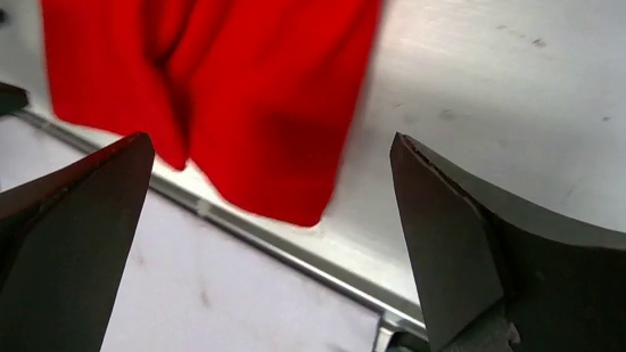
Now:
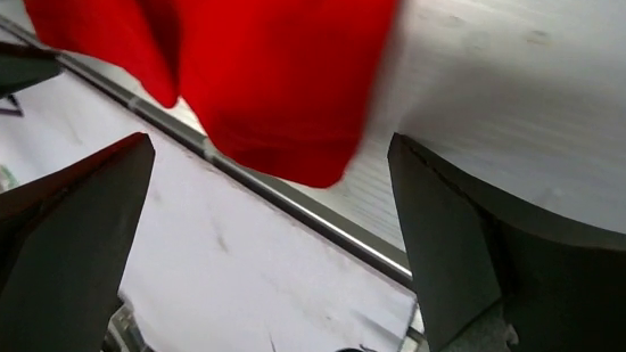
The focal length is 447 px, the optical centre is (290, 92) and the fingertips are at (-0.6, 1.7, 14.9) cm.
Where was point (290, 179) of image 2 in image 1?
[280, 219]
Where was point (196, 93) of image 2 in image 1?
[203, 154]
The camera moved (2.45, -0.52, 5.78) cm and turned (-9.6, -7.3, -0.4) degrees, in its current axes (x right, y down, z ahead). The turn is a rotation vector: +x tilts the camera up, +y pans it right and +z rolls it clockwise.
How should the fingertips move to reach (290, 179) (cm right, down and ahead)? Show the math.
In image 1: (280, 219)
Lens distortion: small
Without the rotation = (280, 219) rotated by (9.6, 7.3, 0.4) degrees = (336, 142)
Disparity in x = 336 - 290 = 46 px
Pixels from centre = 336 - 290 = 46 px
Depth = (focal length × move right - pixels from centre × move ahead) / disparity = (447 × 2.45 - 46 × 5.78) / 46 = (1095.15 - 265.88) / 46 = 829.27 / 46 = 18.0 cm
Right of the camera = (x - centre x) × depth / focal length = (290 - 290) × 18.0 / 447 = 0.0 cm
Down from the camera = (y - centre y) × depth / focal length = (179 - 92) × 18.0 / 447 = 3.5 cm
From the fingertips = (right, down, depth) - fingertips = (0.0, 3.5, 18.0) - (-0.6, 1.7, 14.9) = (0.6, 1.8, 3.1) cm
Between the fingers? no
